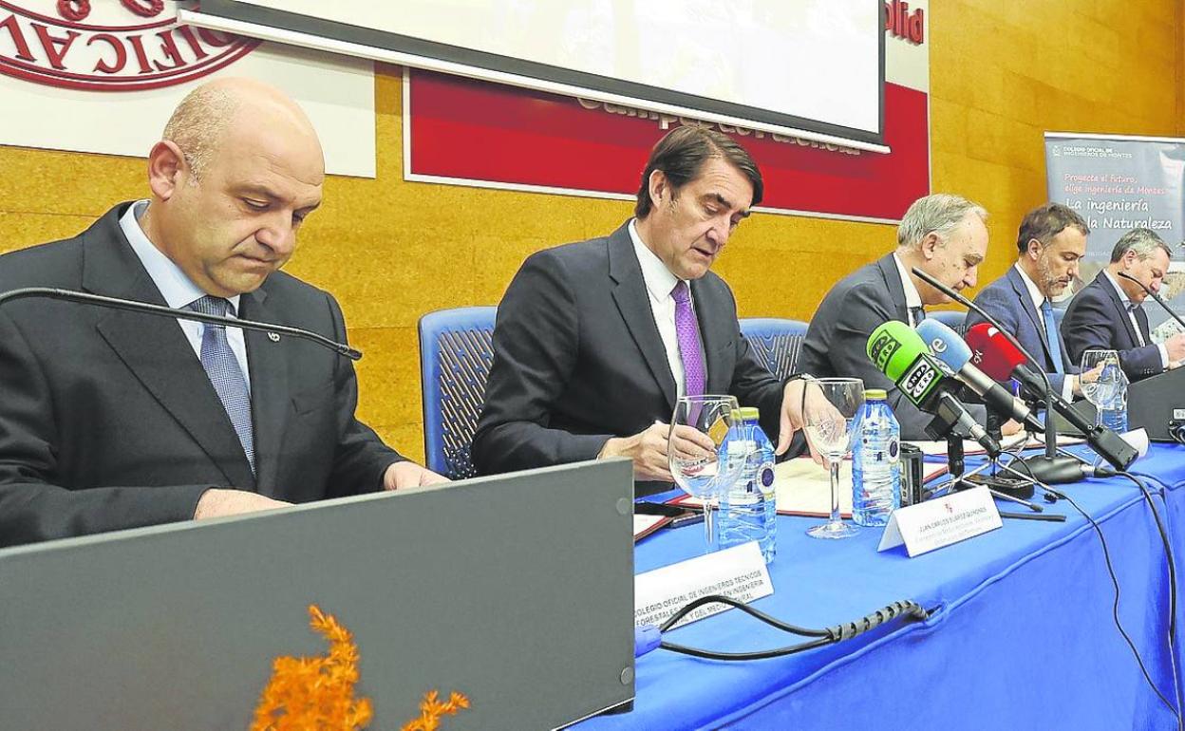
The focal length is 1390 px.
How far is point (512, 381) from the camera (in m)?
2.14
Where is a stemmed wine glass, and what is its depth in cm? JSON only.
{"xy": [832, 438], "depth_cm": 168.4}
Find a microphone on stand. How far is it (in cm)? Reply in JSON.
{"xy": [1054, 402], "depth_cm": 201.7}
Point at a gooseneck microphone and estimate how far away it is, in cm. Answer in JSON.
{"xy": [1028, 379], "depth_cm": 198.0}
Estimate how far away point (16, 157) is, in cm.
253.1
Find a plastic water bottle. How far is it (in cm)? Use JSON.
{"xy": [751, 495], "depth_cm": 155.8}
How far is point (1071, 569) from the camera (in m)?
1.69
